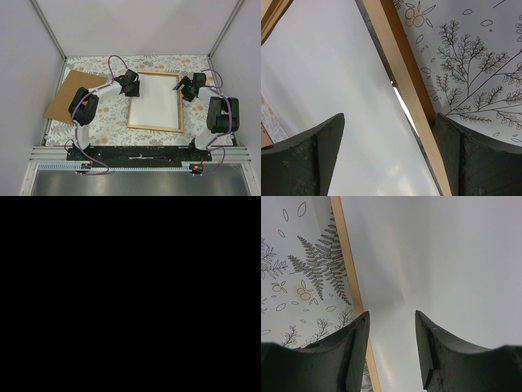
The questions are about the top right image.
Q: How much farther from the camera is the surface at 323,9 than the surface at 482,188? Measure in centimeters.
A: 10.1 centimeters
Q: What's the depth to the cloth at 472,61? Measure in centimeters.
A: 12.3 centimeters
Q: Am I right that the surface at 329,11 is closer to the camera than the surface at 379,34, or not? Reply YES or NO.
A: NO
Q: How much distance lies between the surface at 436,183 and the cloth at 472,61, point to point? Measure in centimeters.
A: 15.5 centimeters
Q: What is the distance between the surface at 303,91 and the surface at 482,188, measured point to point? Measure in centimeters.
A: 27.9 centimeters
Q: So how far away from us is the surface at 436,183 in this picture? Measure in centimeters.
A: 19.9 centimeters
